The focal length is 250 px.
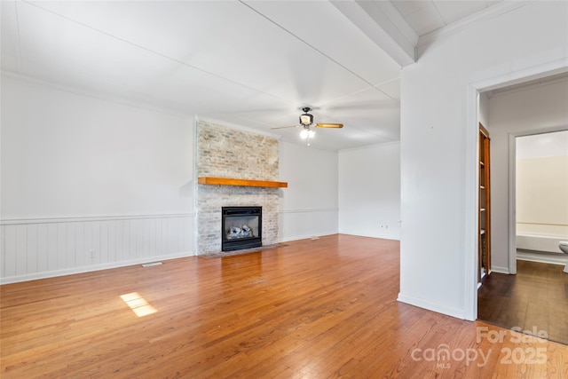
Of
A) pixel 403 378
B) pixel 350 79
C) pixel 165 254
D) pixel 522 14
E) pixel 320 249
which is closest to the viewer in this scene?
pixel 403 378

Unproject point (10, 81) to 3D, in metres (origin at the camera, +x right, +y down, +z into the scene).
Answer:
(-3.90, -1.54, 3.57)

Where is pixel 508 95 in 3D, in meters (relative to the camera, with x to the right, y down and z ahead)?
(3.64, -1.53, 4.08)

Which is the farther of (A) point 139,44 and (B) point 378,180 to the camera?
(B) point 378,180

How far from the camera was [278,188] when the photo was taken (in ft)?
23.3

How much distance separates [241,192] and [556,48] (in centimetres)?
542

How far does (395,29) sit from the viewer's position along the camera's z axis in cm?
249

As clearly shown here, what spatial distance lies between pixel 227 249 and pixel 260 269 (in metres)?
1.67

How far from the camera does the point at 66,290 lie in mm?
3309

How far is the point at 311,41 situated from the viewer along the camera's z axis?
272 cm

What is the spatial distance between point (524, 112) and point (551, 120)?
1.11ft

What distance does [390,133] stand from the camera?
258 inches

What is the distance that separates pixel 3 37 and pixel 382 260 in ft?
20.5

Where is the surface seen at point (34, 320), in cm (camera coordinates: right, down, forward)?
(-250, 132, 251)

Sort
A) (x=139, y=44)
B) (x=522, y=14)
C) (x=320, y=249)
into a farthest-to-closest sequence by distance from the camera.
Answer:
(x=320, y=249) → (x=139, y=44) → (x=522, y=14)

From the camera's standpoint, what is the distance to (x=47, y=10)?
2.35m

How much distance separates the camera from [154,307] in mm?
2836

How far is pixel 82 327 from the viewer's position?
2.41 meters

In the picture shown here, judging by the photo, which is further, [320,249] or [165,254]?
[320,249]

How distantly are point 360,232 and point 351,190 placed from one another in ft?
4.64

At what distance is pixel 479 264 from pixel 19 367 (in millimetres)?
4934

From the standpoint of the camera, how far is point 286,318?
2566 mm

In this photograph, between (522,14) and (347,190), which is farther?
(347,190)
